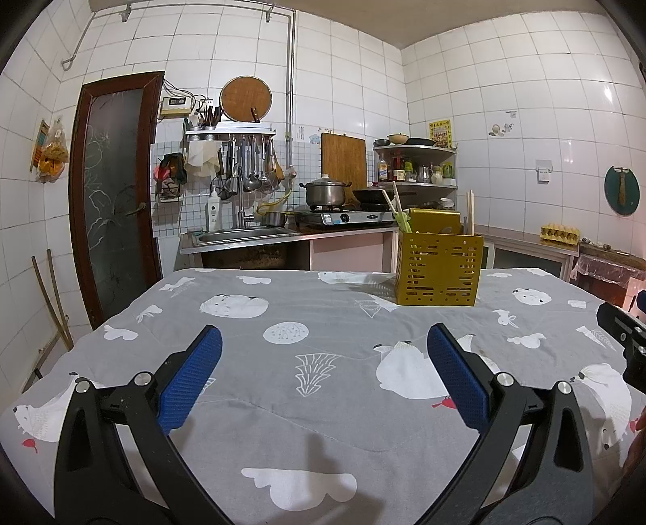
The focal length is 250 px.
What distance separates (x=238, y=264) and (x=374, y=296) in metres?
0.837

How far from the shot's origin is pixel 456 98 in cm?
168.4

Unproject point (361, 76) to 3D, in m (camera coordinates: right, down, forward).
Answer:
(0.354, -1.657, 1.836)

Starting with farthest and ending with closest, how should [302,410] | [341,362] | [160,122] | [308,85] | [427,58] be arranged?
1. [427,58]
2. [308,85]
3. [160,122]
4. [341,362]
5. [302,410]

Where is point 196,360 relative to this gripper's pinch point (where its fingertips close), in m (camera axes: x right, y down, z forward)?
(-0.048, 0.005, -0.049)

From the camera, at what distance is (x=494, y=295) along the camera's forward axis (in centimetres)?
42.0

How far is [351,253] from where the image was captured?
1.438m

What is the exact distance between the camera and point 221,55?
1.218m

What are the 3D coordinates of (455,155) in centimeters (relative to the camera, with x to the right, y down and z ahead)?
(118.1, -91.4, 187.2)

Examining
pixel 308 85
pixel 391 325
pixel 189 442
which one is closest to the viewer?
pixel 189 442

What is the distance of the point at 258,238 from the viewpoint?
1087 mm

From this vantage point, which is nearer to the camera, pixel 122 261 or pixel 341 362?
pixel 341 362

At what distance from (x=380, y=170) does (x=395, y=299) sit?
1865 millimetres

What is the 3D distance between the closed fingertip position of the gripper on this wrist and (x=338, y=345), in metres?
0.191

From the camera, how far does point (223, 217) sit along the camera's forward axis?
1513 mm

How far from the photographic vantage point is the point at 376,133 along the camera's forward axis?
203.4cm

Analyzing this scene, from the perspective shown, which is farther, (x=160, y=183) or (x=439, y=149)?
(x=439, y=149)

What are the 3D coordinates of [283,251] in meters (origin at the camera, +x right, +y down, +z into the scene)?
(-0.203, -0.032, 1.268)

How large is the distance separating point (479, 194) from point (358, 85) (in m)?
1.424

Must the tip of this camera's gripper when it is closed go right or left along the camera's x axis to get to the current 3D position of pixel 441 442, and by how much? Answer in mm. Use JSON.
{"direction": "right", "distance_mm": 97}

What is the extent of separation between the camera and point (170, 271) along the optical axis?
4.592 feet

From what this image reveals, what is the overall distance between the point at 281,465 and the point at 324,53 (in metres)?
2.397

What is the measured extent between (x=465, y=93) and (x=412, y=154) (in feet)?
2.684

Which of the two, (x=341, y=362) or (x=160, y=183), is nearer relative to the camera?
(x=341, y=362)

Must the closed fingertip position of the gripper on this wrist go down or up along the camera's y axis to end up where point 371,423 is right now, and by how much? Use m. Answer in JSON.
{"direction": "down", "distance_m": 0.108}

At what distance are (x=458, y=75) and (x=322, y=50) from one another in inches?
49.28

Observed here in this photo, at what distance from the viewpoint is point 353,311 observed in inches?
15.48
